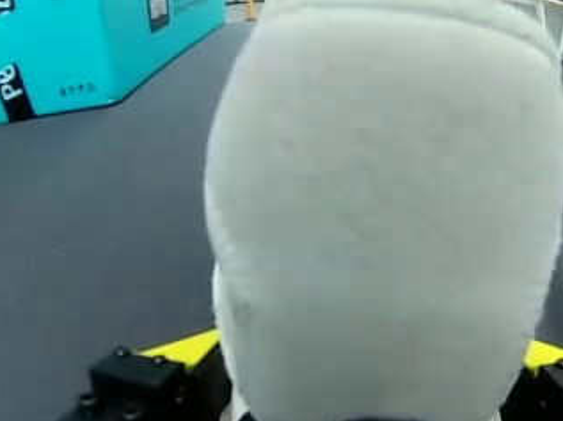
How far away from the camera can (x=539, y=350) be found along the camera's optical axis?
7.2cm

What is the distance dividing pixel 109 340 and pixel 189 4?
19.24 inches

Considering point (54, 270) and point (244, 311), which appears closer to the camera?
point (244, 311)

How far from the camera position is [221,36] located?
0.549 m

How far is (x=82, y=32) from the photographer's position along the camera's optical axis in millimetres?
301

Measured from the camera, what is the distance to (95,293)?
0.531 feet

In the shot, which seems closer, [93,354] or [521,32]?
[521,32]

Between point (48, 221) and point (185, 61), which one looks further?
point (185, 61)

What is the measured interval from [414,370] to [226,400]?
0.060 meters

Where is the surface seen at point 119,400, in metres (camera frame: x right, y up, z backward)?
(-0.037, -0.040, -0.067)

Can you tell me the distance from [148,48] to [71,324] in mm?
344

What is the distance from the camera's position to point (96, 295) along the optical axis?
0.528 ft

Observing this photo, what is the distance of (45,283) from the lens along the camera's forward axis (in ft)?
0.555

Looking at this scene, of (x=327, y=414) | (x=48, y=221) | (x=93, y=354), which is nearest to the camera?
(x=327, y=414)

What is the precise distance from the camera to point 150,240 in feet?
0.616

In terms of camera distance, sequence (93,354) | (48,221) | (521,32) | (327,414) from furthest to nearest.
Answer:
(48,221), (93,354), (327,414), (521,32)

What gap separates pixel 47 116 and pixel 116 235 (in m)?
0.279

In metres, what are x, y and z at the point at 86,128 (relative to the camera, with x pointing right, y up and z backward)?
(-0.189, 0.074, -0.315)

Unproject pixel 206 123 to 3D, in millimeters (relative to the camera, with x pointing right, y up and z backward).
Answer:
(-61, 68, -289)

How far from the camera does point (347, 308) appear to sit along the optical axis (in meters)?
0.052

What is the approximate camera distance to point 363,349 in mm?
54

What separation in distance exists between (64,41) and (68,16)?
27mm
